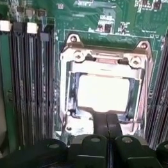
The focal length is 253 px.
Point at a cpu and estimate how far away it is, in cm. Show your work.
Position in the image: (102, 92)
Edge pixels: (78, 91), (128, 96)
Size in the image = sqrt((128 - 78)^2 + (96 - 91)^2) = 50 px
Physical size ≈ 4.3 cm
Distance from the camera = focal length * physical size / size in the image = 253 * 4.3 / 50 = 21.8 cm
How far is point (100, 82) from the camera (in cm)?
21.3
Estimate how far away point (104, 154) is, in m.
0.095
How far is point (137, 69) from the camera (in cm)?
20.6
